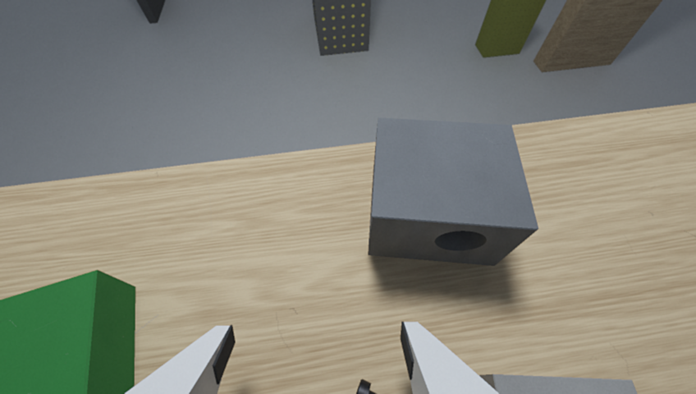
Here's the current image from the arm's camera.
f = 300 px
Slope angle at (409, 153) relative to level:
0°
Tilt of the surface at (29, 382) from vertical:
90°
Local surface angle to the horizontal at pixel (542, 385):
0°
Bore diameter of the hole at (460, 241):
24mm
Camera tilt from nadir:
32°
